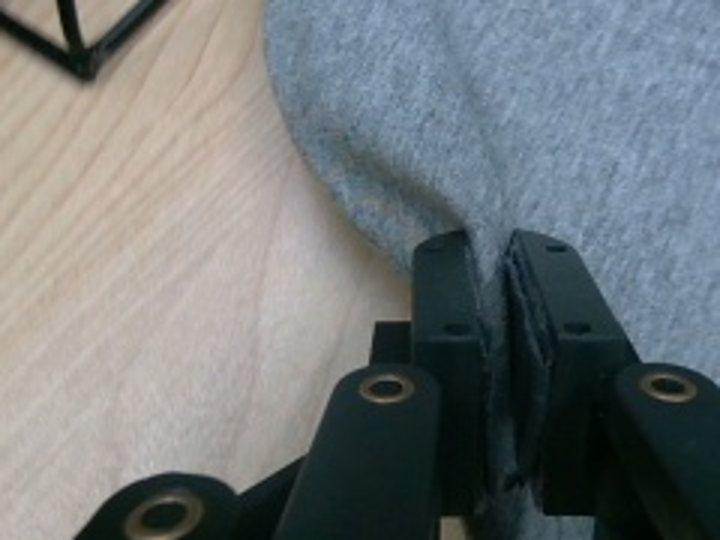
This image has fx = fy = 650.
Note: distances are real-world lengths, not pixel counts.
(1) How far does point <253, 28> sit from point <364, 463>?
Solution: 11.6 cm.
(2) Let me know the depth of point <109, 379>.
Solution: 12.2 cm.
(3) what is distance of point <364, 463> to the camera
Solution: 6.3 cm.
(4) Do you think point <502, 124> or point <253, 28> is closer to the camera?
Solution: Point <502, 124>.
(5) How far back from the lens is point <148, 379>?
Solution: 12.2 cm.
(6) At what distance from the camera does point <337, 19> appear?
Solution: 12.4 cm.
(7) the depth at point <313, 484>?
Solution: 6.1 cm.
